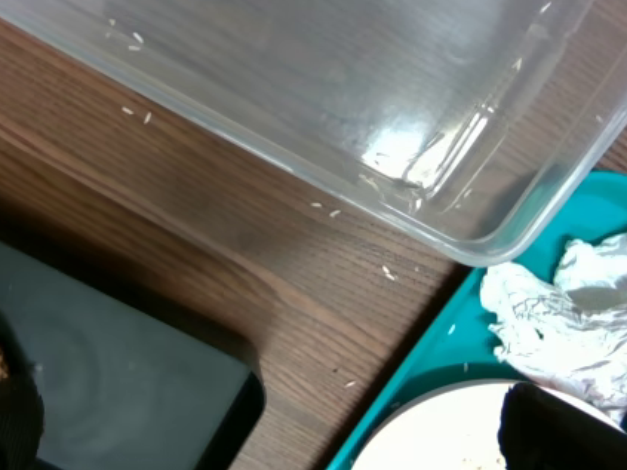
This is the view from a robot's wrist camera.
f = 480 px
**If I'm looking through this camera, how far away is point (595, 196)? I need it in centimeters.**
It's roughly 28.1 cm from the lens.

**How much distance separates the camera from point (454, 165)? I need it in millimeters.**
279 mm, roughly.

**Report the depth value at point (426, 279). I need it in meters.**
Roughly 0.297 m.

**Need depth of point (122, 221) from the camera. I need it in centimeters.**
Somewhere near 28.1 cm.

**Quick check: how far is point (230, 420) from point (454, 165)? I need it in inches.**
8.3 in or so.

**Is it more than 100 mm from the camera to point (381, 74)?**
Yes.

